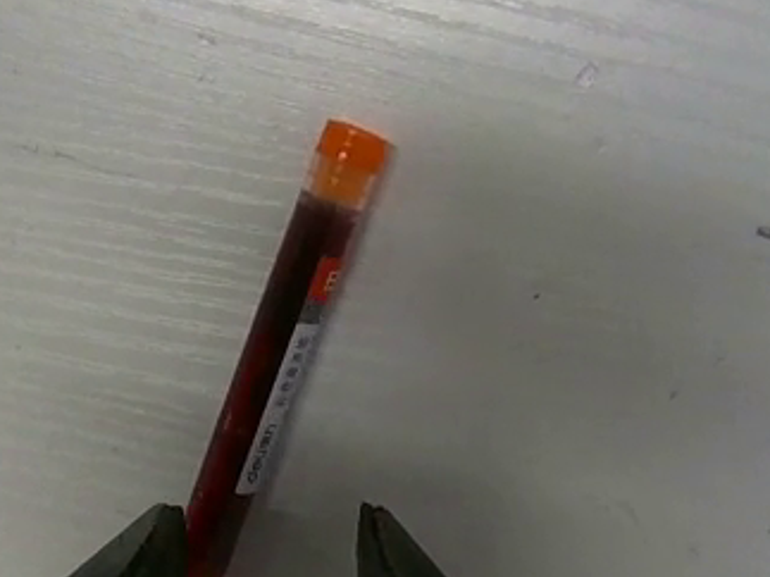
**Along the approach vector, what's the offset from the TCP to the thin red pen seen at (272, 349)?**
Around 19mm to go.

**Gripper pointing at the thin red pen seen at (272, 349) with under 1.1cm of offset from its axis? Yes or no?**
No.

